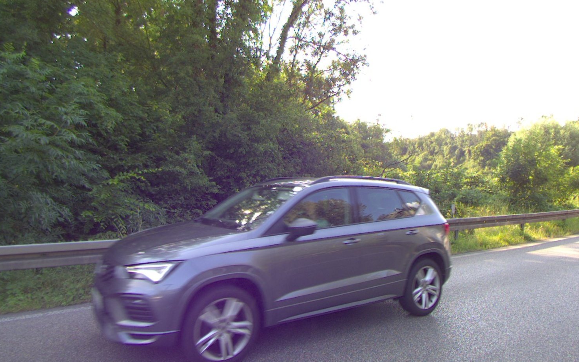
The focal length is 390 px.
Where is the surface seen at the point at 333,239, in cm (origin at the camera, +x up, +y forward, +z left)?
(-56, 385, -44)

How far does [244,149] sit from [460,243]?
11071mm

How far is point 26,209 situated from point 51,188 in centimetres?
222

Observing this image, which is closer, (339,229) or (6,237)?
(339,229)

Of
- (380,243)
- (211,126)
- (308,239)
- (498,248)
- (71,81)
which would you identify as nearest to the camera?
(308,239)

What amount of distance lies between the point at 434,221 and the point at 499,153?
1768 cm

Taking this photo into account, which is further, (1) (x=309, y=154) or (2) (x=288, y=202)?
(1) (x=309, y=154)

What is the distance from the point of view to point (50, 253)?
5.09 meters

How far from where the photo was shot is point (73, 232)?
7909 mm

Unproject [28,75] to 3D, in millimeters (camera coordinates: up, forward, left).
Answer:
(1885, 7167, 4832)

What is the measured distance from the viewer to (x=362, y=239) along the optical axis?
4044 mm

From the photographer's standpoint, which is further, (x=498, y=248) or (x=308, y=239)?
(x=498, y=248)

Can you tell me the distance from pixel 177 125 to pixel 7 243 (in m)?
9.45

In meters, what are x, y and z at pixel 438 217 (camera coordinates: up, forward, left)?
(-0.45, 5.00, -1.93)

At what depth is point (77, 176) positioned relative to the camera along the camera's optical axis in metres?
8.30

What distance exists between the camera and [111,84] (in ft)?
31.5

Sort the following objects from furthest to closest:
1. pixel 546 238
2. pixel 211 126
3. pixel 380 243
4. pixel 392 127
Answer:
pixel 392 127
pixel 211 126
pixel 546 238
pixel 380 243

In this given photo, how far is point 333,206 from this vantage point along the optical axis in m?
5.79

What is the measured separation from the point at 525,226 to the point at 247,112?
1106cm

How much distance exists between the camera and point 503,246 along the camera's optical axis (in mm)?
10219

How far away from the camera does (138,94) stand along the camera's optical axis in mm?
14444

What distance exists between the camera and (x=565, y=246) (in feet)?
33.8

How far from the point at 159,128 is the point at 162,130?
28cm
